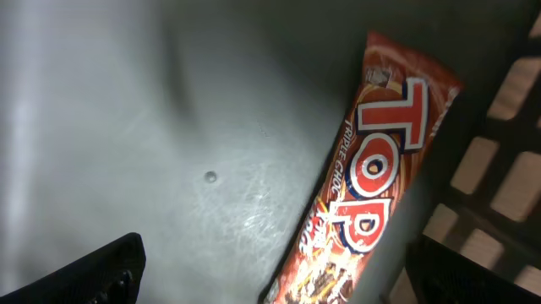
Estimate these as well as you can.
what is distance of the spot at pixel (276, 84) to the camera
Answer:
approx. 13.8 cm
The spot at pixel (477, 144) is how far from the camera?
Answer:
approx. 12.6 cm
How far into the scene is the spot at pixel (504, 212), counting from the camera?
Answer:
approx. 10.8 cm
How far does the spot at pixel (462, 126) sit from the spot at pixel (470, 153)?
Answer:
approx. 1.9 cm
